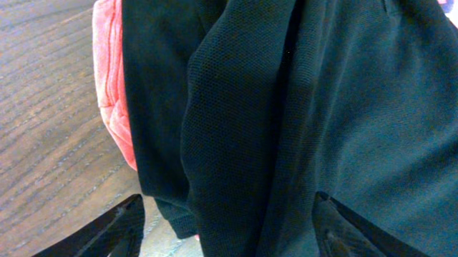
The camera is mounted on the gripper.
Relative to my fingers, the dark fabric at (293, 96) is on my right.
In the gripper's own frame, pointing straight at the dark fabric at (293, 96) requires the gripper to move up.
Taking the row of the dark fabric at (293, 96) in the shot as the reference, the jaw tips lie below it.
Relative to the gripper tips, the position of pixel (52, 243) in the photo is lower.
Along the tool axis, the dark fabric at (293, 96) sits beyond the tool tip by 0.7in.
